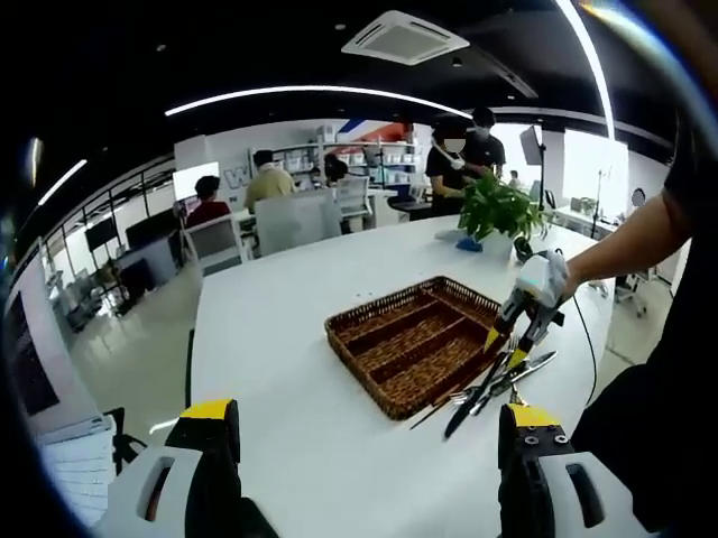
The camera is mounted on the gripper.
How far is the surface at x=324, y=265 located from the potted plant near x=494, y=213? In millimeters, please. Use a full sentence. The direct distance between the surface at x=324, y=265 and the potted plant near x=494, y=213 works out to 653 mm.
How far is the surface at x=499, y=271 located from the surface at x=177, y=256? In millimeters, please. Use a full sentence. The direct distance between the surface at x=499, y=271 and the surface at x=177, y=256 works out to 4489 mm.
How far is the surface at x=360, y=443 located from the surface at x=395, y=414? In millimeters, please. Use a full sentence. The direct distance between the surface at x=360, y=443 and the surface at x=395, y=414 works out to 68 mm.
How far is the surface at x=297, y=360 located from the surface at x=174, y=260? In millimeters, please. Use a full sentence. The direct distance between the surface at x=297, y=360 and the surface at x=174, y=260 works out to 4187 mm.
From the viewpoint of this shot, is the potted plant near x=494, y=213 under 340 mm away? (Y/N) N
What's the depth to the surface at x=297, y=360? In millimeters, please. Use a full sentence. The camera is separated from the surface at x=297, y=360 by 434 mm.
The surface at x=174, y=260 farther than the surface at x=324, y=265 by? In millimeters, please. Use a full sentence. Behind the surface at x=324, y=265, at a greater camera distance, sits the surface at x=174, y=260, by 2134 mm.
